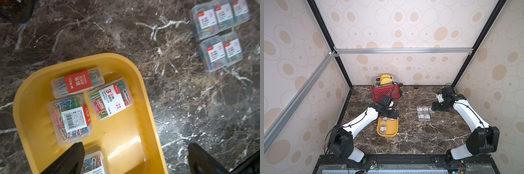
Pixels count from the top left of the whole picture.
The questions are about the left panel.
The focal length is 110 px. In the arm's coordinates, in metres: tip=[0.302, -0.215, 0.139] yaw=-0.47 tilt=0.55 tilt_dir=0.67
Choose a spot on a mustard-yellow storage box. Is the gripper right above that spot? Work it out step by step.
Mustard-yellow storage box: at (124, 128)
Going straight down, the gripper lands at: (119, 115)
Error right in the picture ≈ 0.009 m
Error up in the picture ≈ -0.026 m
Picture right, in the arm's axes = (cos(yaw), sin(yaw)) = (cos(-0.47), sin(-0.47)) = (0.892, -0.453)
Picture up, in the arm's axes = (-sin(yaw), cos(yaw)) = (0.453, 0.892)
Move = error right · picture right + error up · picture up = 0.009 · (0.892, -0.453) + (-0.026) · (0.453, 0.892) = (-0.004, -0.027) m
New position = tip + move = (0.302, -0.215) + (-0.004, -0.027) = (0.298, -0.242) m
Length of the move = √((-0.004)² + (-0.027)²) = 0.027 m
Lined up (within 0.02 m)? 0.027 ≥ 0.02, so no
